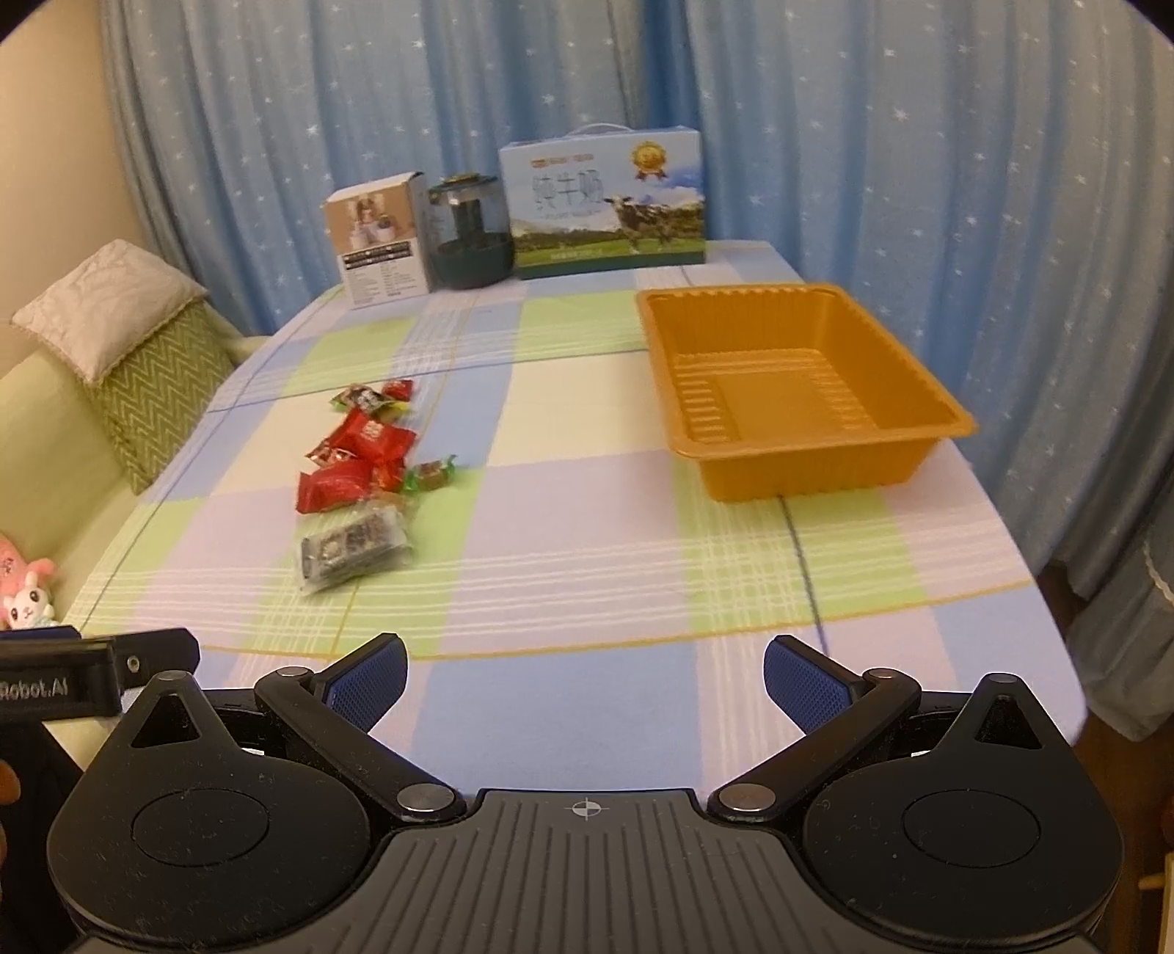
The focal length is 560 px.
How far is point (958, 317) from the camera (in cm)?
84.2
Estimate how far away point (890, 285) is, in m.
0.824
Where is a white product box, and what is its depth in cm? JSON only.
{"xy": [378, 239], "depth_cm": 70.3}
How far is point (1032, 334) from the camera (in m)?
0.785
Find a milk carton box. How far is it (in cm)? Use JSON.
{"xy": [606, 202], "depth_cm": 68.1}
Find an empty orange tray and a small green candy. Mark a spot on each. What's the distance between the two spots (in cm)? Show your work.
Empty orange tray: at (844, 470), depth ≈ 34.1 cm
Small green candy: at (431, 474), depth ≈ 41.4 cm
Difference in the image plane ≈ 29.1 cm
Depth difference = 41.4 − 34.1 = 7.3 cm
Distance = √(difference in the image plane² + depth difference²) = √(29.1² + 7.3²) = 30.0 cm
